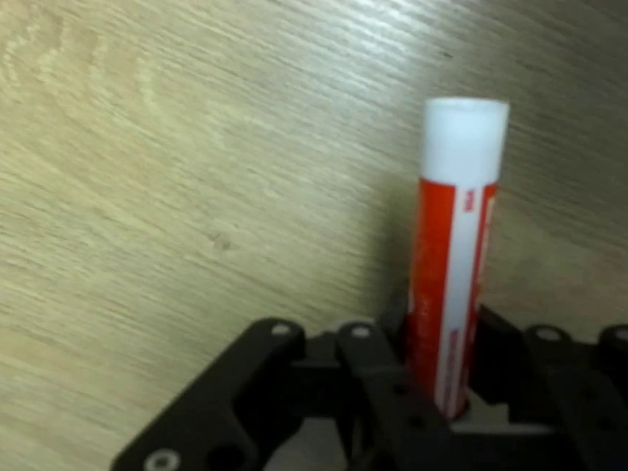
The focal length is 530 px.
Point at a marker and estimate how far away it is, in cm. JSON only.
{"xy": [464, 120], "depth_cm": 11.3}
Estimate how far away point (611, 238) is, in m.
0.209
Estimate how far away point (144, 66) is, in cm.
20.9
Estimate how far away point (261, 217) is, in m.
0.217
